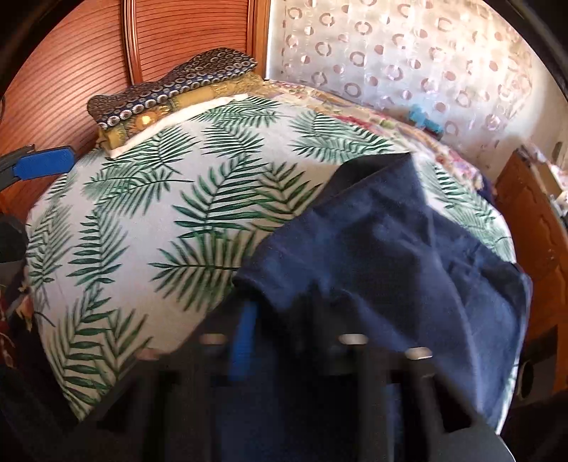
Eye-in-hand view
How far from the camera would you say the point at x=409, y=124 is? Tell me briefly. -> The depth is 138 cm.
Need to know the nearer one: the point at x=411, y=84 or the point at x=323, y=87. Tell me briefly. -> The nearer one is the point at x=411, y=84.
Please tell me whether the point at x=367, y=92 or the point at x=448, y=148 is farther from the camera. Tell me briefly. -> The point at x=367, y=92 sits farther back.
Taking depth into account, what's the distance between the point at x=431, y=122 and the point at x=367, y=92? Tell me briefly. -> About 61 cm apart.
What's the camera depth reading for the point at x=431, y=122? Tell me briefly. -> Somewhere near 132 cm.
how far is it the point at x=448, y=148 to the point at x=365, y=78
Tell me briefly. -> 103 cm
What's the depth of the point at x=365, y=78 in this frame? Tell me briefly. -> It's 143 cm away.
